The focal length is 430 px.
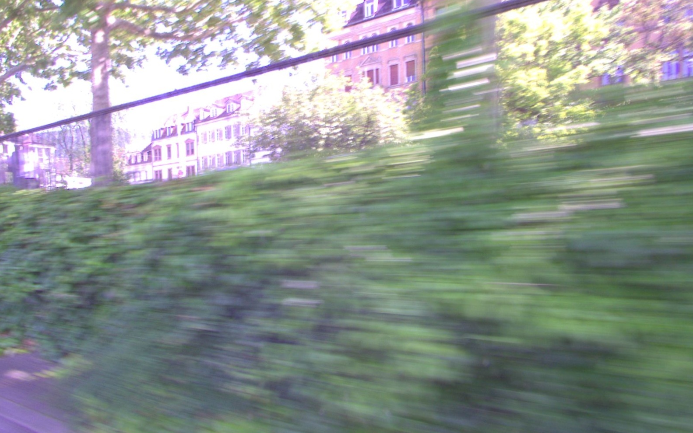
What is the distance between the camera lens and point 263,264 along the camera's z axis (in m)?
2.80

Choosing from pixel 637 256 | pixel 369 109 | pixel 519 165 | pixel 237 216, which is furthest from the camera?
pixel 369 109

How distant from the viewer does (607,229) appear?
78.2 inches

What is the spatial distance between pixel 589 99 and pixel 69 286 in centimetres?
440

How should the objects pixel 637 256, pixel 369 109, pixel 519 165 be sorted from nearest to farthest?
pixel 637 256
pixel 519 165
pixel 369 109

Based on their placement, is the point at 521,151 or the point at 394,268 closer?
the point at 394,268

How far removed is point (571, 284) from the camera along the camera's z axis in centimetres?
210

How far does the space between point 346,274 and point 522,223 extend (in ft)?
2.99

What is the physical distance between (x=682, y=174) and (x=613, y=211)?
284 millimetres

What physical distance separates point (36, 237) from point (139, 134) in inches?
59.5

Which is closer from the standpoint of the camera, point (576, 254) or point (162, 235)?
point (576, 254)

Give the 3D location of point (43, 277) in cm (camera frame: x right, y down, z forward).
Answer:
(-313, 61, 427)

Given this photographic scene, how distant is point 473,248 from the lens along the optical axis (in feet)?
7.23

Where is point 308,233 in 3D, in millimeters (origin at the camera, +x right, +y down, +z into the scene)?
(-221, 97, 2460)

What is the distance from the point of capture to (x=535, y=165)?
2.35 metres

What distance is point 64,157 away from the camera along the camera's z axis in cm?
509

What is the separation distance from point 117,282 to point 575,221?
11.6 ft

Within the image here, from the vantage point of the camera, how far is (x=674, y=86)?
7.44 feet

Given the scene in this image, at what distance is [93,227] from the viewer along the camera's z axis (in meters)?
3.95

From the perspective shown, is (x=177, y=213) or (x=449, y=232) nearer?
(x=449, y=232)

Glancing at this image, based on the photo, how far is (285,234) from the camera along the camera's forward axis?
8.70 ft

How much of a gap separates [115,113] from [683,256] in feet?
16.0

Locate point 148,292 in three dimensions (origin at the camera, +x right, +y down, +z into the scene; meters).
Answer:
(-1.55, 0.57, 3.26)
